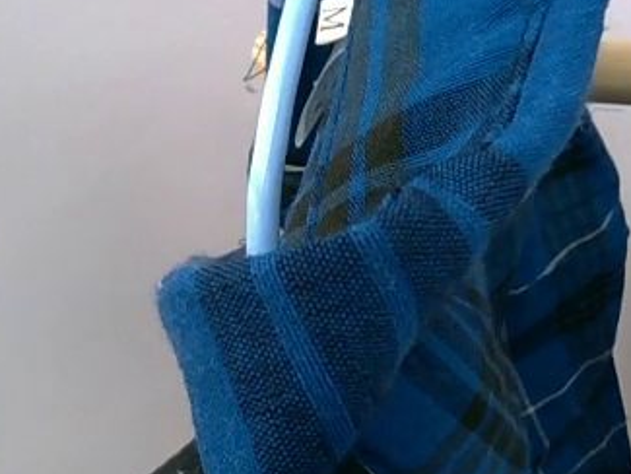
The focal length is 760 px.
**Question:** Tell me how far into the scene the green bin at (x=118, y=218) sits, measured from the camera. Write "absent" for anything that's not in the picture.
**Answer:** absent

